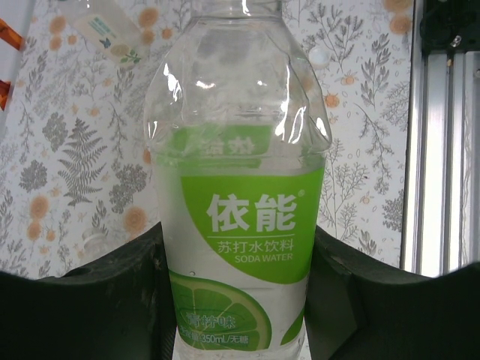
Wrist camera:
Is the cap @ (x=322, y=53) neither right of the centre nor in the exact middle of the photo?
no
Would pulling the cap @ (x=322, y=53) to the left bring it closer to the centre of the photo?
yes
